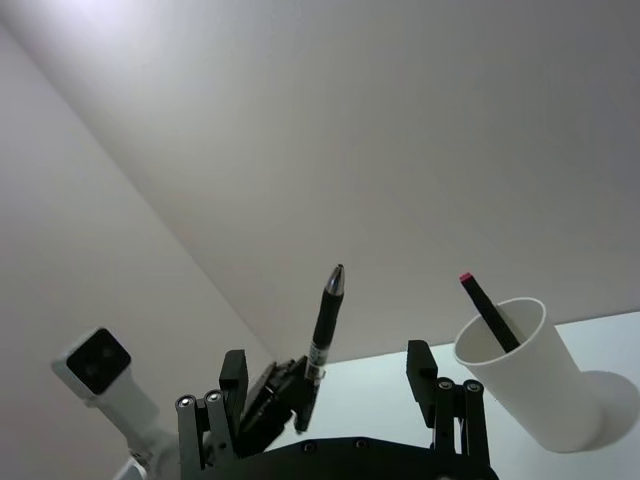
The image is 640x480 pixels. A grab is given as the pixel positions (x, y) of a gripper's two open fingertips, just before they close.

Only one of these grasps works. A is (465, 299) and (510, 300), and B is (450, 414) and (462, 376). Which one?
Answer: A

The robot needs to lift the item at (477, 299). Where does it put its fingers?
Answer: [[443, 359], [497, 296]]

